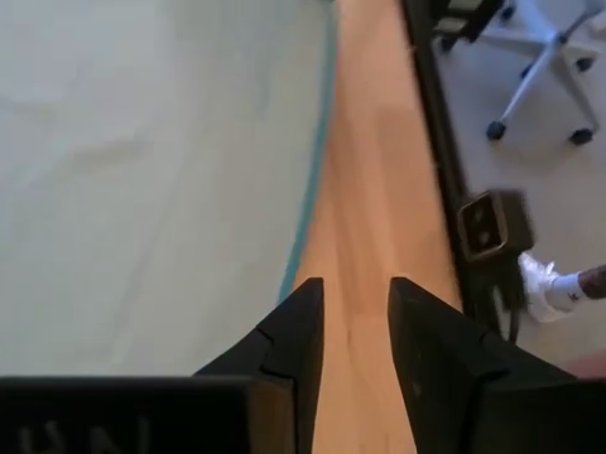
point (48,314) camera distance (centimeters):
25.7
estimated depth of point (511,112) (centimeters):
137.1
d(point (380,160), point (511,112)) (centimeters):
126.3
d(point (570,267), point (407,274)) (centimeters):
118.2
point (407,274) camera distance (centimeters):
31.2
point-to-point distance point (544,366)–point (39,313) (centimeters):
28.2
